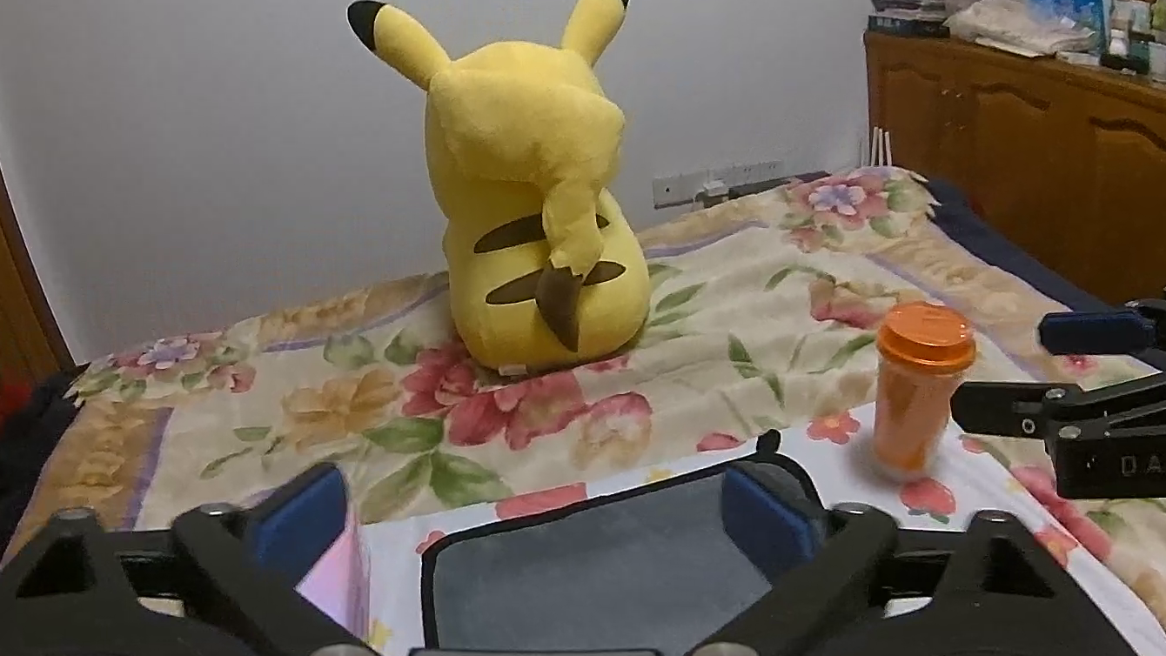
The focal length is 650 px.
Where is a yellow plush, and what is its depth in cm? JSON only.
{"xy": [549, 274], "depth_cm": 65.3}
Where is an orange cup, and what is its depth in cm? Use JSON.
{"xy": [926, 344], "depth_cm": 40.0}
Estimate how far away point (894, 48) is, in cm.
155.9
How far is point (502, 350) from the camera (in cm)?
70.4
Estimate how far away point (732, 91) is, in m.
1.697
